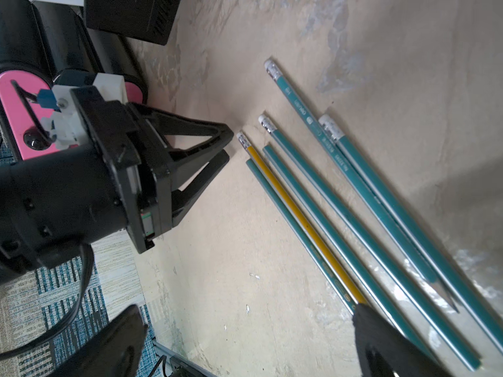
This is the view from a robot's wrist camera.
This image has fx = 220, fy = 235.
Input: how far the yellow pencil at [304, 225] from gripper fingers
Output: 9.2 cm
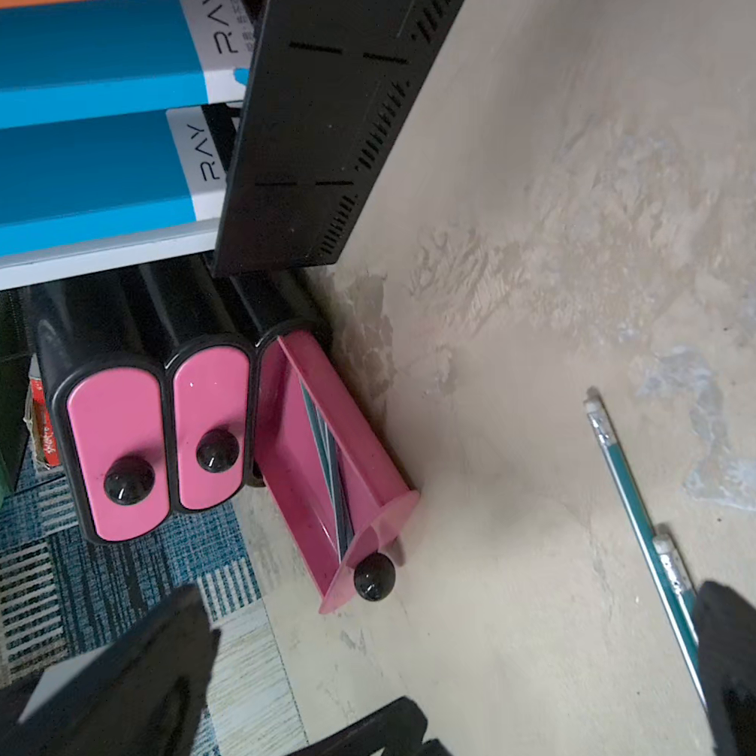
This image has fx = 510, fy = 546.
Input: how far the bottom tray at [355, 423] from gripper fingers
Output: 27.5 cm
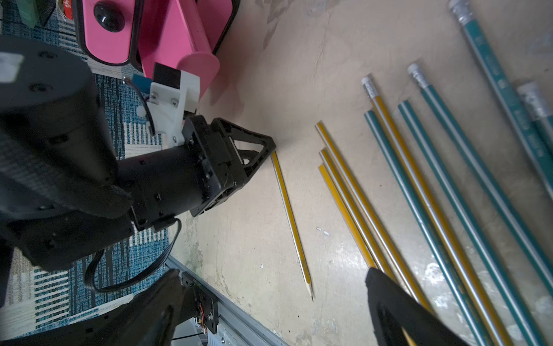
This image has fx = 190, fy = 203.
Input: how far the teal pencils at [448, 179] from gripper fingers
Output: 12.8 cm
